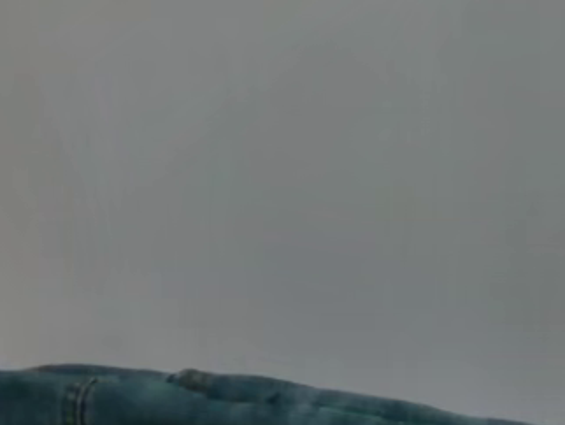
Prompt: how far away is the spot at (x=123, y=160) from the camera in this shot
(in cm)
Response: 45.0 cm.

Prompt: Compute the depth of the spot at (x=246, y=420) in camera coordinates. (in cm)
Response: 36.8 cm.

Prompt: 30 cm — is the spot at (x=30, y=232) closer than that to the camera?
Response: No.

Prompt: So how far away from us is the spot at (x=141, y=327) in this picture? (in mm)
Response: 480 mm.

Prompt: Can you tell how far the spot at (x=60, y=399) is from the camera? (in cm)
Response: 39.5 cm.

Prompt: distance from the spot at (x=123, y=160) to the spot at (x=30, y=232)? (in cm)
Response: 6.4 cm.

